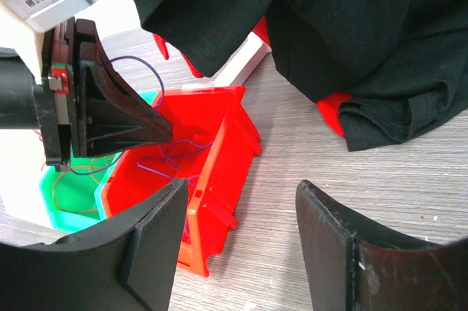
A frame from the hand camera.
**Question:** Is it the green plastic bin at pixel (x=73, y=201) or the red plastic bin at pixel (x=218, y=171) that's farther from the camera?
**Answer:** green plastic bin

